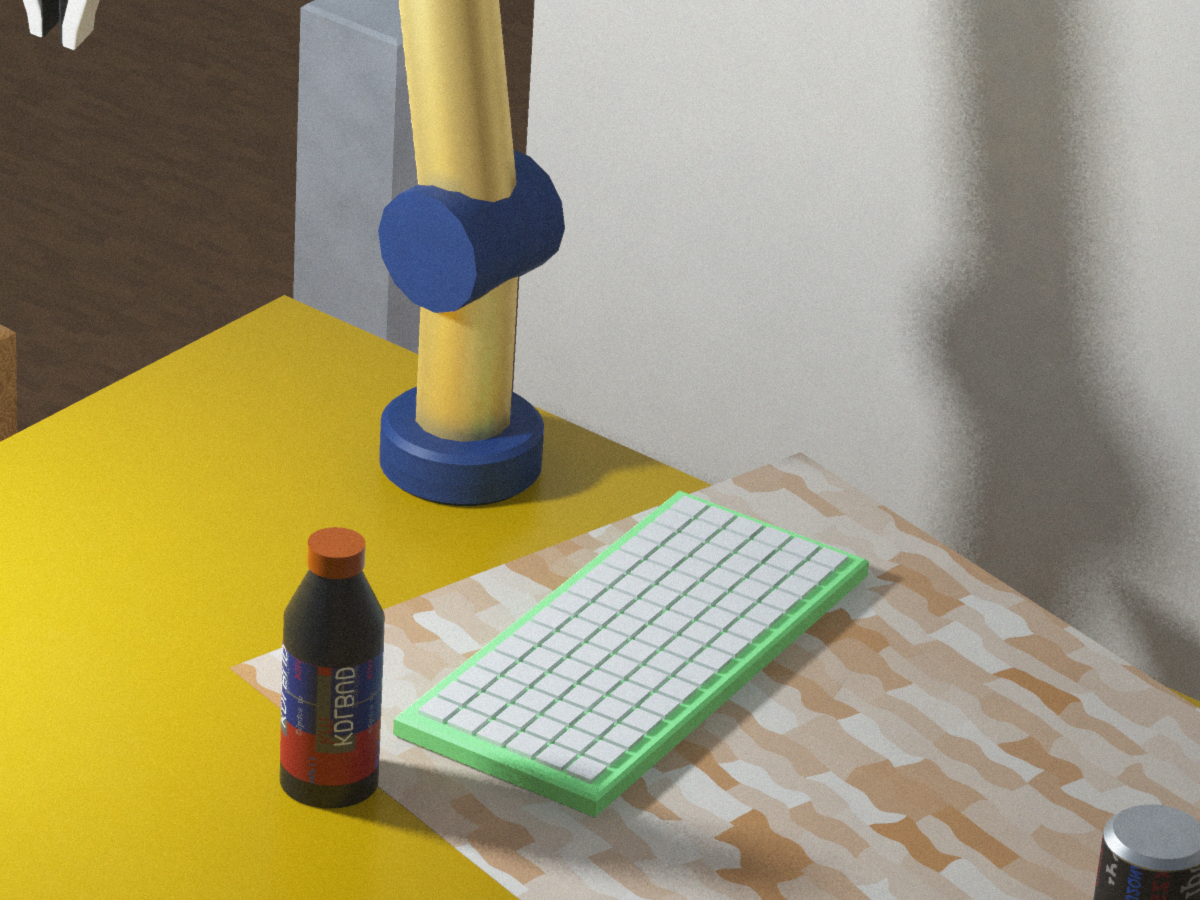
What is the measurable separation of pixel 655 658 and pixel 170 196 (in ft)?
8.507

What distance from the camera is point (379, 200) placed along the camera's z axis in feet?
11.969

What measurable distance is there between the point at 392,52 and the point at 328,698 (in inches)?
55.71

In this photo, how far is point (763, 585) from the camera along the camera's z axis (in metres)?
2.455

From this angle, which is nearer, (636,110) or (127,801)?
(127,801)

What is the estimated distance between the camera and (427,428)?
2547 millimetres

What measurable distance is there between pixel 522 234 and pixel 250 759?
1.211 ft

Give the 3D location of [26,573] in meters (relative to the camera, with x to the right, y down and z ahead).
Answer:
(-0.329, 0.071, 2.453)

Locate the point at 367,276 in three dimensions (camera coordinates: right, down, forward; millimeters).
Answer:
(-201, -150, 3693)

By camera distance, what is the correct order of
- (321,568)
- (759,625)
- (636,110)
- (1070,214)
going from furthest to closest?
(636,110) > (1070,214) > (759,625) > (321,568)

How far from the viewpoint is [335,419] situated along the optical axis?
2.624 metres

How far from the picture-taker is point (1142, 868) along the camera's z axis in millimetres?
2045

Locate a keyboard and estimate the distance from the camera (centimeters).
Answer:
[631, 652], 238.7 centimeters

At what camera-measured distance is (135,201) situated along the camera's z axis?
191.91 inches

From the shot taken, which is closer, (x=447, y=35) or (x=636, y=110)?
(x=447, y=35)

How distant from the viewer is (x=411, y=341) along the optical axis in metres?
3.740

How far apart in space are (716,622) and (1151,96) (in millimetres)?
451

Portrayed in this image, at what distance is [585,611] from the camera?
2.421 m
